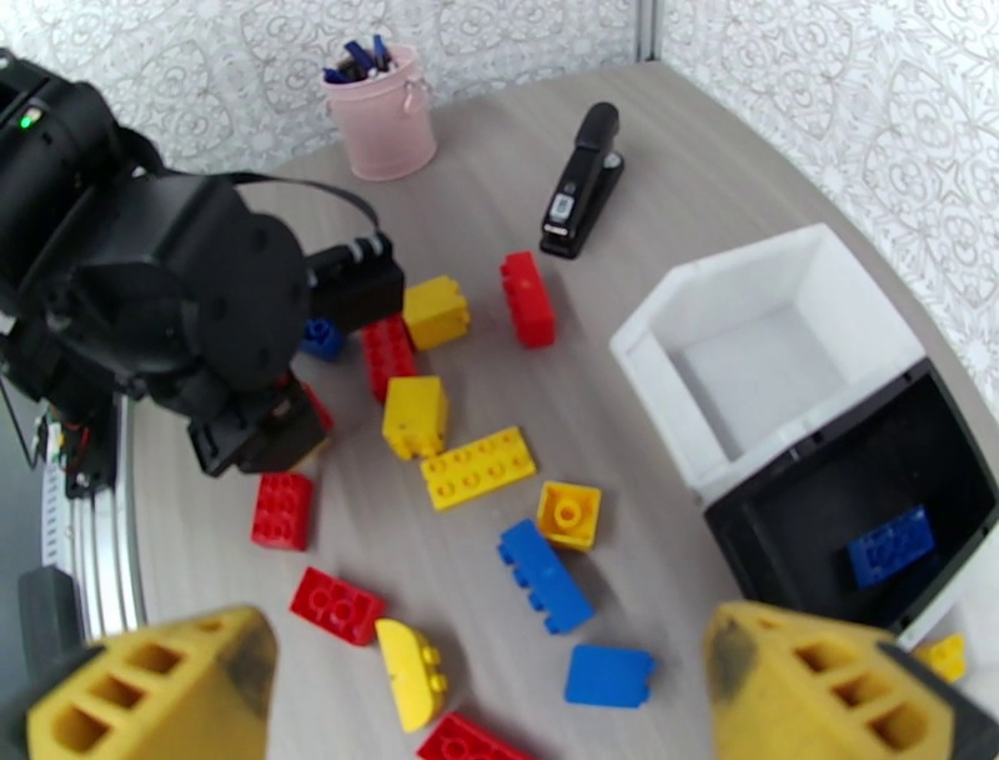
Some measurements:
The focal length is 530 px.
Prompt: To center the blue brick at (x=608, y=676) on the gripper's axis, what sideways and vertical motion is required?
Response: Right: 5.5 cm, down: 14.7 cm

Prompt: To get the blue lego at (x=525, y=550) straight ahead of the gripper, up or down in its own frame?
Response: Down

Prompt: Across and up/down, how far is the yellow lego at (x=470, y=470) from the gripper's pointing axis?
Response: Left: 1.7 cm, down: 10.5 cm

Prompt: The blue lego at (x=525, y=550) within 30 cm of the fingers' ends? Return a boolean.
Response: True

